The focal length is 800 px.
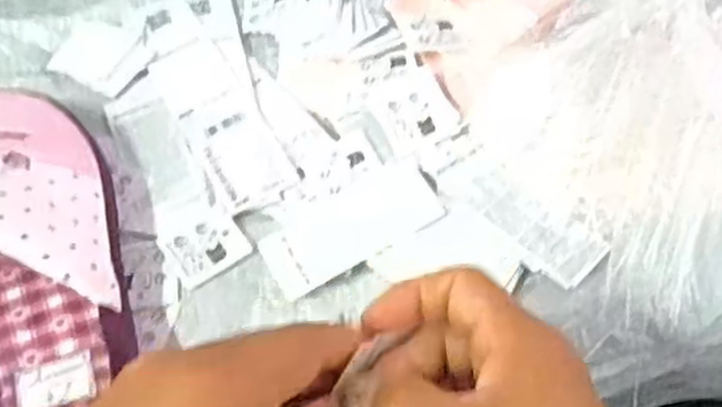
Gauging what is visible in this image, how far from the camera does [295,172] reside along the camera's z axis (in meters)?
0.474

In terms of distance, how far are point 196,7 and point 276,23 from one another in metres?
0.060

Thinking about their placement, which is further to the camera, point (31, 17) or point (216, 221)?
point (31, 17)

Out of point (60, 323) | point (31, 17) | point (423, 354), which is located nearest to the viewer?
point (423, 354)

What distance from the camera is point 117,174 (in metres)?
0.497

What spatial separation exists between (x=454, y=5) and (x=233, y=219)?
199 millimetres

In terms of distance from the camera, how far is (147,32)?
55.6 cm

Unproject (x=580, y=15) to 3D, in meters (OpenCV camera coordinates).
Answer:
(0.129, -0.111, 0.466)

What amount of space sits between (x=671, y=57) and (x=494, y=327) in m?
0.232

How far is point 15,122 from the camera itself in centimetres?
47.5

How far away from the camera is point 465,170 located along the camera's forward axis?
449 millimetres

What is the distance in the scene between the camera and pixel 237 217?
46.5 centimetres

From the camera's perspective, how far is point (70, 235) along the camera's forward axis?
422mm

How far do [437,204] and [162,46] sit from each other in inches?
8.80

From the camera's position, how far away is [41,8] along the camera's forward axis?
577mm

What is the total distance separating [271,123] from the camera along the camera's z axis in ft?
1.626

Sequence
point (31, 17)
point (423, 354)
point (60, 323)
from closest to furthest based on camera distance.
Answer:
1. point (423, 354)
2. point (60, 323)
3. point (31, 17)

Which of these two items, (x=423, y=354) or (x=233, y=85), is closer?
(x=423, y=354)

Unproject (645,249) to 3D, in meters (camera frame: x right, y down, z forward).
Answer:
(0.151, 0.024, 0.410)

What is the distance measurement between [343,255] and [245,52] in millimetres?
168

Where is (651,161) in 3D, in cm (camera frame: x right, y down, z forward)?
(15.9, -2.4, 42.5)

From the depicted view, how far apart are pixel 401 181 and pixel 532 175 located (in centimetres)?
7.4
